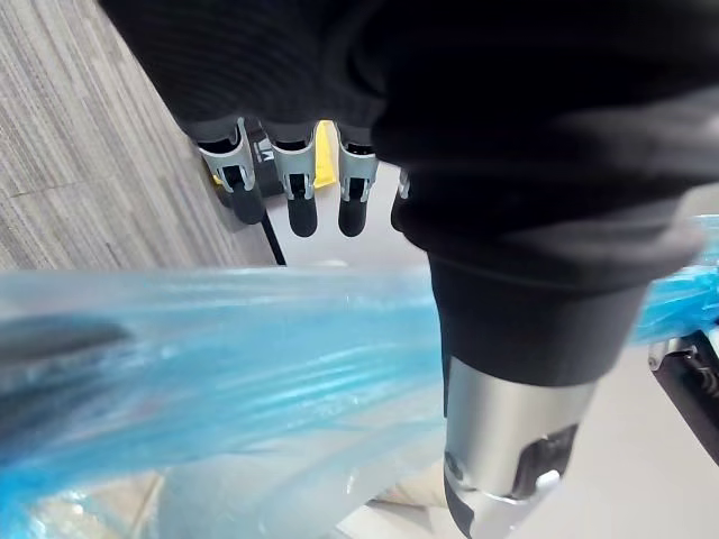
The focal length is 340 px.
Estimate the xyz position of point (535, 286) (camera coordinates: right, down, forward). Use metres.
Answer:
(0.030, 0.001, 0.061)

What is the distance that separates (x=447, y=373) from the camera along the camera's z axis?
9.2cm

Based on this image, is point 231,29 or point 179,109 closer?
point 231,29

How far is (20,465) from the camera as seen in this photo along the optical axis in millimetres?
102

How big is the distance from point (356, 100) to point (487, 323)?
0.169 feet

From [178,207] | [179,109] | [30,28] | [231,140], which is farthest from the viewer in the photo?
[178,207]

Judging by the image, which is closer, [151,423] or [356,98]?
[356,98]

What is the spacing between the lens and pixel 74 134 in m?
0.736

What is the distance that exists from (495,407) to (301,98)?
82mm

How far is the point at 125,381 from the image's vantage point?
117 mm

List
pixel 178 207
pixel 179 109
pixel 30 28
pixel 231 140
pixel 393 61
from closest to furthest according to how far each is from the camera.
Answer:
pixel 393 61, pixel 179 109, pixel 231 140, pixel 30 28, pixel 178 207

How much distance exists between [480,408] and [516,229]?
4.9cm

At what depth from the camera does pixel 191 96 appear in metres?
0.074

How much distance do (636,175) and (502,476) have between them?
0.261ft

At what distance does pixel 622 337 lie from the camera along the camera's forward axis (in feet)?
0.237

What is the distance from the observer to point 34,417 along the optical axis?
0.100m

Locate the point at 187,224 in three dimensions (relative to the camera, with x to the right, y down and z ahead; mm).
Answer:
(-546, -172, 1024)

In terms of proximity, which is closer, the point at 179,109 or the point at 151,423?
the point at 179,109

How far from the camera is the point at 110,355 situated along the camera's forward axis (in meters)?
0.110

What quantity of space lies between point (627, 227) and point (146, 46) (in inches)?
3.55

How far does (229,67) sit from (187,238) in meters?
1.082

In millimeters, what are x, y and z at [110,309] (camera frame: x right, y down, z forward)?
(-81, 9, 107)

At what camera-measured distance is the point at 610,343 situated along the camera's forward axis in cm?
7.0
